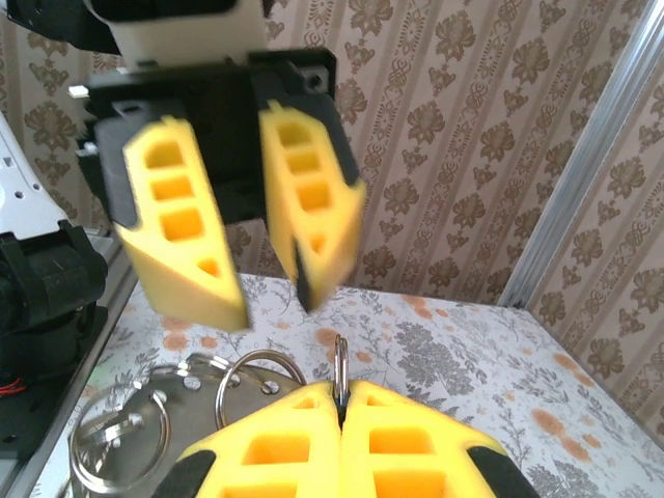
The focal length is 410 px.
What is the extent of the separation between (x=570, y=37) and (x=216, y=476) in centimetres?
81.2

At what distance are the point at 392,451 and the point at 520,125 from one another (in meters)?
0.755

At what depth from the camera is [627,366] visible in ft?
2.078

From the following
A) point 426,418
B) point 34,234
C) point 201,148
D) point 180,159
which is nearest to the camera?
point 426,418

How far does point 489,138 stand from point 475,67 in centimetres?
12.3

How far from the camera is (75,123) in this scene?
59.3 cm

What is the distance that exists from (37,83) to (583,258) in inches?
36.62

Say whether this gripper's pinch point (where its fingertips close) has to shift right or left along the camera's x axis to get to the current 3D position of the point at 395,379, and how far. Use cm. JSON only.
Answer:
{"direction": "right", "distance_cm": 7.8}

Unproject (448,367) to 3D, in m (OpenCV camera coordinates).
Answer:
(0.162, 0.169, 0.574)

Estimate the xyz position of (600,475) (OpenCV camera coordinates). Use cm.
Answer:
(30.6, 26.2, 46.2)

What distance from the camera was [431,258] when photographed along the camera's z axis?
80.9 cm

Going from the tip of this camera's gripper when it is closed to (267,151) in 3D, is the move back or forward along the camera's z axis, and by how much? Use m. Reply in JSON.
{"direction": "forward", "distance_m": 0.037}

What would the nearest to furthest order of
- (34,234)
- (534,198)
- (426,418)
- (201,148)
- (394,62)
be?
(426,418) → (201,148) → (34,234) → (394,62) → (534,198)

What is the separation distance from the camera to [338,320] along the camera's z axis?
2.013 ft

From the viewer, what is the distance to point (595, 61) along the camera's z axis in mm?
679

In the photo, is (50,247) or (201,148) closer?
(201,148)

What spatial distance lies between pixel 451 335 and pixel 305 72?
1.877ft

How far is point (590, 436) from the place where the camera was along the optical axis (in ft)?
1.700

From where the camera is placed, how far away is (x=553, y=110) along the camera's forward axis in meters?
0.707

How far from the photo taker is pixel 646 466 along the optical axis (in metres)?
0.495

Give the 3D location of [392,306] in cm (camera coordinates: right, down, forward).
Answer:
(9.8, 9.8, 68.8)

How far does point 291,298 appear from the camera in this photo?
2.077 ft

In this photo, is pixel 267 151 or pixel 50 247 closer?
pixel 267 151

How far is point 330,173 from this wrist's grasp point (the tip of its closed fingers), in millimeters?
67

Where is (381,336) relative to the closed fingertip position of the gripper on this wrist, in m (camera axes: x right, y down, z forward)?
(0.067, 0.095, 0.508)

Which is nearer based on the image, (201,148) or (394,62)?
(201,148)

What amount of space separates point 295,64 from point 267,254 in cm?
60.2
